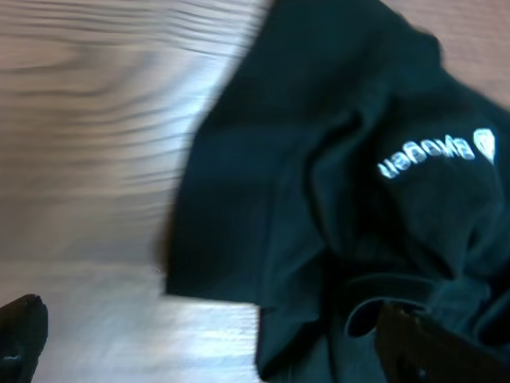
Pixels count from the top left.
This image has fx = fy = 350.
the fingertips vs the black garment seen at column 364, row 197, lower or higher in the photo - lower
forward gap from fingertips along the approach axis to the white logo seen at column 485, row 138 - 10.2cm
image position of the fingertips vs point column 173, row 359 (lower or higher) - higher
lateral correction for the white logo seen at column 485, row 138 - right
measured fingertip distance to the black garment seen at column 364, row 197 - 13.6cm
